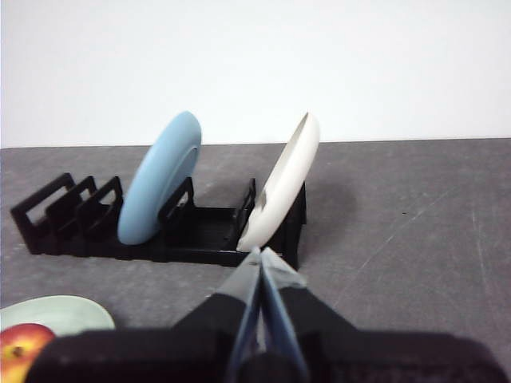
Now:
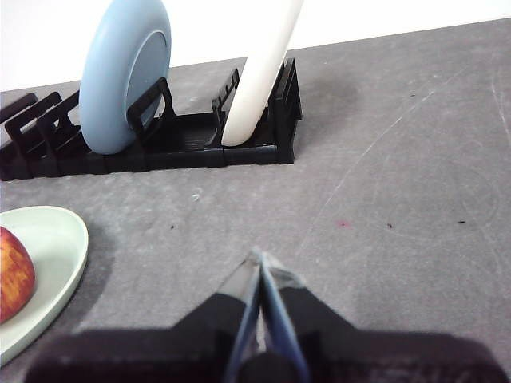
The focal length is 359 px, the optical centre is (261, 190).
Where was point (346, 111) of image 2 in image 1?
[345, 221]
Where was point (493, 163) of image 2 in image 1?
[468, 298]
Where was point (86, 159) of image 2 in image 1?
[112, 244]
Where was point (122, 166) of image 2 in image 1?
[144, 256]
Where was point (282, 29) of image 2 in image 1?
[299, 178]
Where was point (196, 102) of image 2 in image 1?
[213, 189]
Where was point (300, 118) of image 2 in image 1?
[305, 223]
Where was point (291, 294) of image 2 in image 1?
on the gripper
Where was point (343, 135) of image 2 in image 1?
[342, 247]
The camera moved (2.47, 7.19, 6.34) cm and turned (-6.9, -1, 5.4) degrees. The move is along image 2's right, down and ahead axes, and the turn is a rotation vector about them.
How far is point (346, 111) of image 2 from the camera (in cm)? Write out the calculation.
Match in image 1: (345, 221)
Lens distortion: small
Corrected for the turn = (345, 221) rotated by (6.9, 1, -5.4) degrees = (352, 169)
Shift in y = 169 − 111 = 58 px
Pixels from centre = 169 − 190 = -21 px
Depth = (focal length × move down − pixels from centre × move ahead) ÷ shift = (359 × 7.19 − (-21) × 6.34) ÷ 58 = (2581.21 − (-133.14)) ÷ 58 = 2714.35 ÷ 58 = 46.8 cm
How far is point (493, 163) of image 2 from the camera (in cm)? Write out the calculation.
Match in image 1: (468, 298)
Lens distortion: small
Corrected for the turn = (468, 298) rotated by (6.9, 1, -5.4) degrees = (478, 234)
Shift in y = 234 − 163 = 71 px
Pixels from centre = 234 − 190 = 44 px
Depth = (focal length × move down − pixels from centre × move ahead) ÷ shift = (359 × 7.19 − 44 × 6.34) ÷ 71 = (2581.21 − 278.96) ÷ 71 = 2302.25 ÷ 71 = 32.4 cm
